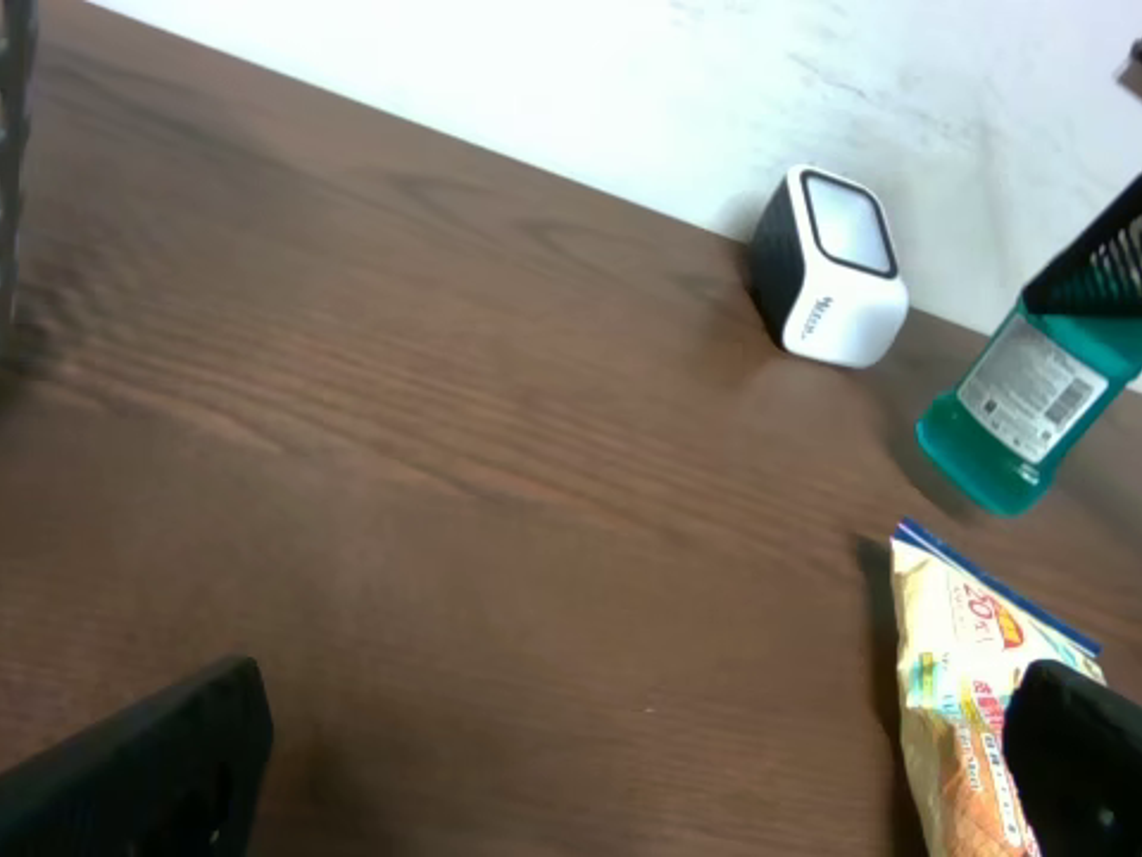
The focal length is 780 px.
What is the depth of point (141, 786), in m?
0.072
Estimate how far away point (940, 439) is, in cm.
43.4
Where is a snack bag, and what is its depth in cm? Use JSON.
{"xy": [974, 632], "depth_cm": 32.1}
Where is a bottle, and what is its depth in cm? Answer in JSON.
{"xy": [1000, 429], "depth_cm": 40.5}
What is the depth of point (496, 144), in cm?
57.2
